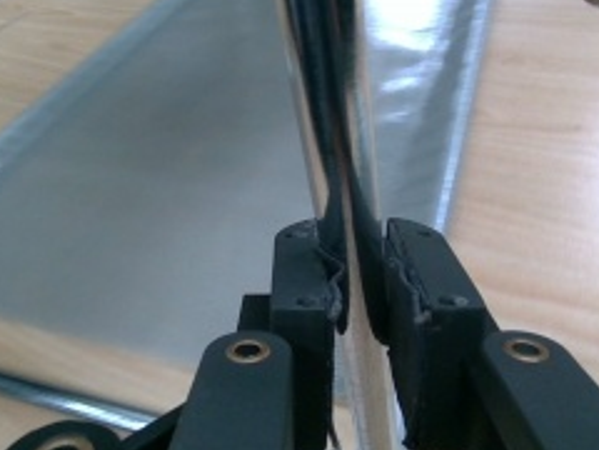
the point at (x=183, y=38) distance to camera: 40.7 cm
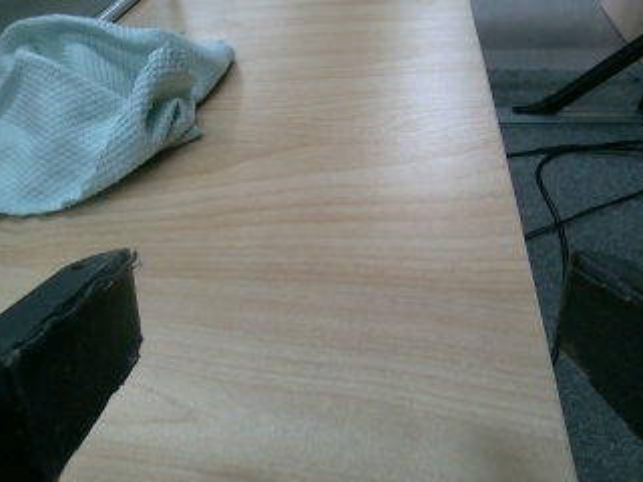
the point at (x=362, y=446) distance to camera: 11.7 cm
